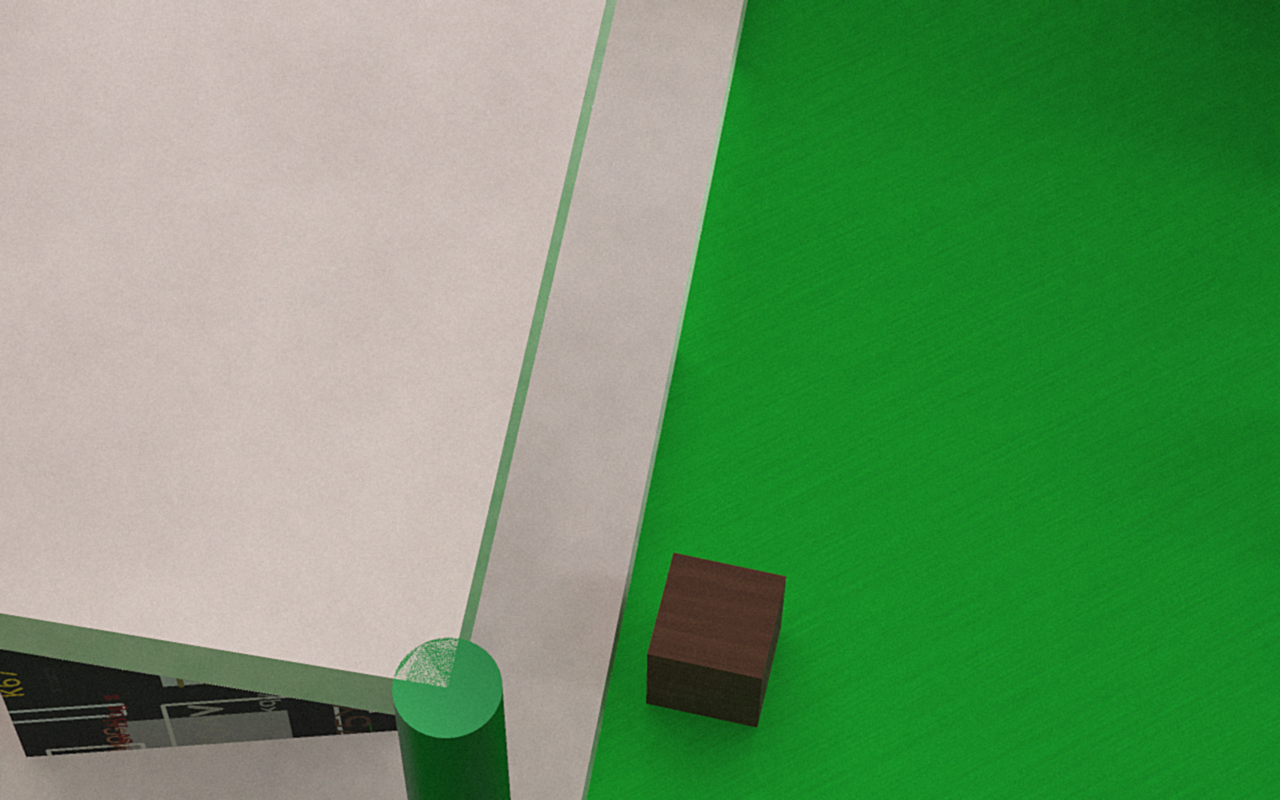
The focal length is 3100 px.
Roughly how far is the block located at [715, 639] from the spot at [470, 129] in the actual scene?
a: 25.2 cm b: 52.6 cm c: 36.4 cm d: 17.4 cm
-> a: 25.2 cm
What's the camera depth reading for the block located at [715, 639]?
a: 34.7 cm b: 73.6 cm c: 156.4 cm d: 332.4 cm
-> b: 73.6 cm
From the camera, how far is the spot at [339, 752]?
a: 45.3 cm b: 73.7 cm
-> b: 73.7 cm
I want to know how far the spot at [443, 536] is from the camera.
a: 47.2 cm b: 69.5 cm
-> a: 47.2 cm
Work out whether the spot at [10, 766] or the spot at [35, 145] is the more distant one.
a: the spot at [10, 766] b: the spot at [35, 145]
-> a: the spot at [10, 766]
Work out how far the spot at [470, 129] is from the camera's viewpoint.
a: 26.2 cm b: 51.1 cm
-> b: 51.1 cm
